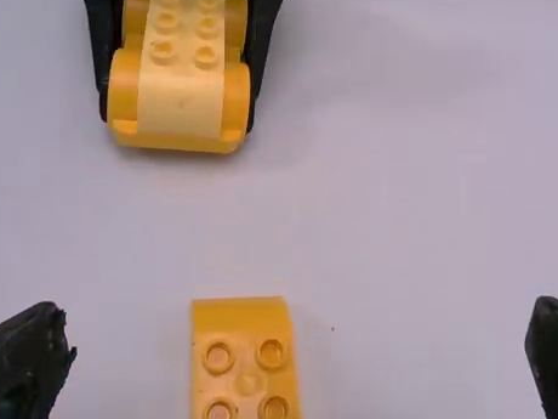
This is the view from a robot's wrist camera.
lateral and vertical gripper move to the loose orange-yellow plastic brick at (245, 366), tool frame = Left 1.5cm / down 4.7cm.
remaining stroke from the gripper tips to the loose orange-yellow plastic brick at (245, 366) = 3.0cm.
